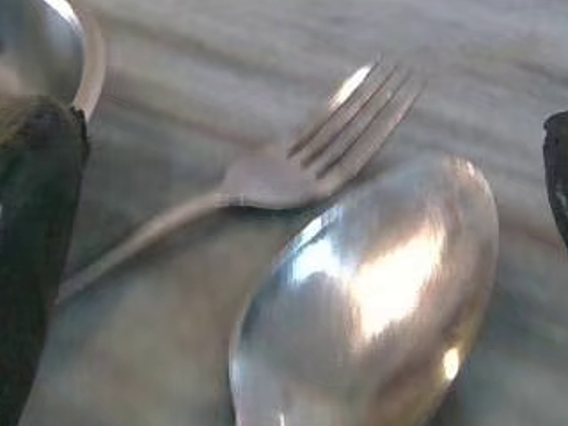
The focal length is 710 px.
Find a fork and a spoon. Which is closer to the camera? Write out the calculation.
Fork: pixel (297, 171), depth ≈ 17.9 cm
Spoon: pixel (352, 343), depth ≈ 13.4 cm
Comparison: 13.4 < 17.9
Closer: spoon
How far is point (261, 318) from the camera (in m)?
0.14
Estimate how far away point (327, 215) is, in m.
0.15
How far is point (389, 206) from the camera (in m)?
0.15
